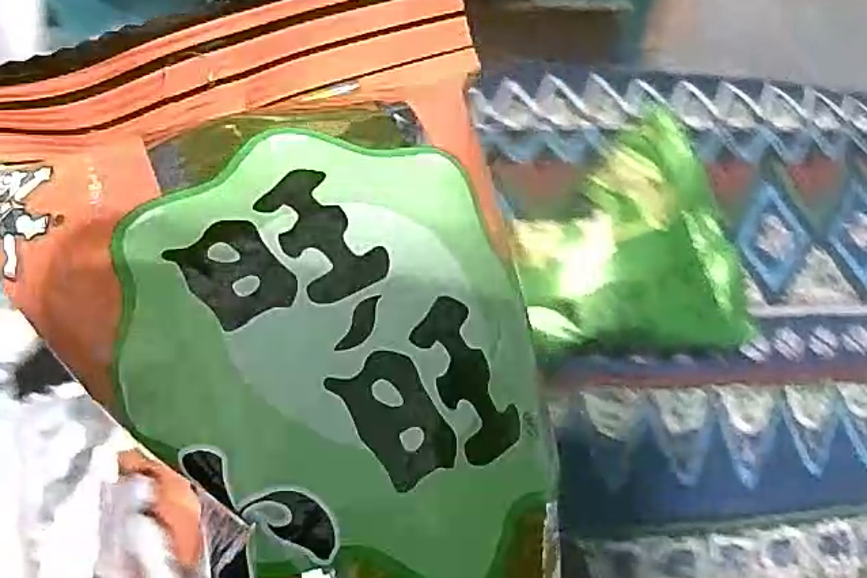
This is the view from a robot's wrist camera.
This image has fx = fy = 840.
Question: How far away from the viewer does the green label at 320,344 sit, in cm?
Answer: 8.8 cm

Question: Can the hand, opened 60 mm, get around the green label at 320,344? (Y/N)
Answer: Y

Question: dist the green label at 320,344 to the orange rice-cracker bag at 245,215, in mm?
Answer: 19 mm

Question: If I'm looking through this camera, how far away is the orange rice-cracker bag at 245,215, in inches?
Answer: 3.7 in

